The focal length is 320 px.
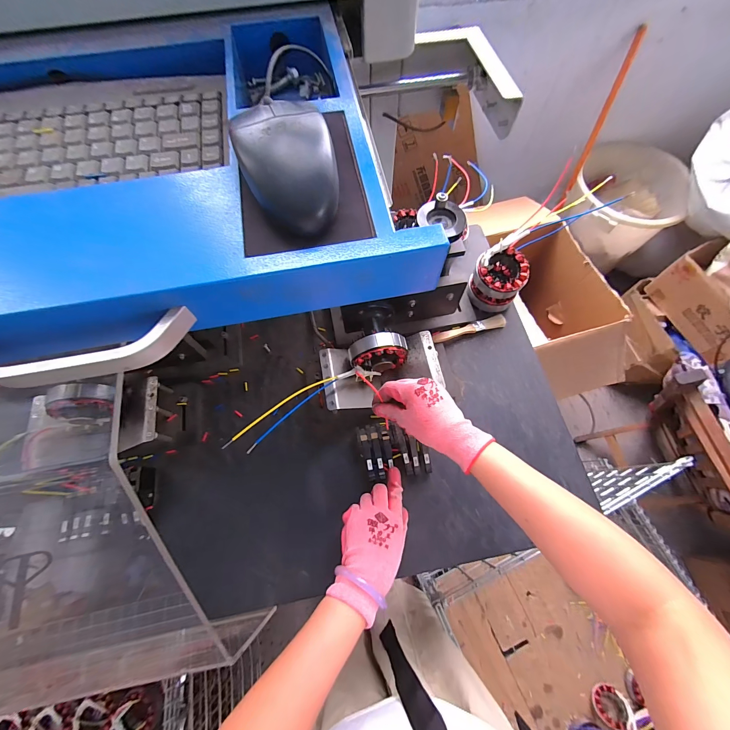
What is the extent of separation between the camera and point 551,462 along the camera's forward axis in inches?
19.50

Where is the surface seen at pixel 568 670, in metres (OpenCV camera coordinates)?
(0.569, 0.853, 0.884)

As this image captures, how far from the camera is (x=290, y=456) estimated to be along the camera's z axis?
501 mm

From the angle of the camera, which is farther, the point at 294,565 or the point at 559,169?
the point at 559,169

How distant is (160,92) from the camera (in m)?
0.28

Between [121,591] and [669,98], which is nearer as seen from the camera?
[121,591]

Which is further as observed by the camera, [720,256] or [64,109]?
[720,256]

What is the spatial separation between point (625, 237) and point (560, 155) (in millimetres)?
398

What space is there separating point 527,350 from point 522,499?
327mm

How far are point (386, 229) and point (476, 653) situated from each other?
47.68 inches

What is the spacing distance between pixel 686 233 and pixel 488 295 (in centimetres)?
127.9

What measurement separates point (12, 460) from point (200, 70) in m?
0.52

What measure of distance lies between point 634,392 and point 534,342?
0.64 meters

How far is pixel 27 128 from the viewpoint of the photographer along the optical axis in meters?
0.26

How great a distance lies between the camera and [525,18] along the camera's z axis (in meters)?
0.86

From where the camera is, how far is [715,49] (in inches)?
38.06

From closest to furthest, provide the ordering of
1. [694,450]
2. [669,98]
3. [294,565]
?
1. [294,565]
2. [694,450]
3. [669,98]

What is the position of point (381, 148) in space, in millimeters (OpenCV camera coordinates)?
(25, -335, 488)

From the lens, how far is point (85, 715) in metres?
0.69

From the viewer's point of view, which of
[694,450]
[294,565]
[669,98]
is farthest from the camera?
[669,98]

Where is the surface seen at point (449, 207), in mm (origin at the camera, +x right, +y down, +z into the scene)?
(106, -198, 397)

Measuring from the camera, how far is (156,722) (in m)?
0.68

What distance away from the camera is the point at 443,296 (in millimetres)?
493
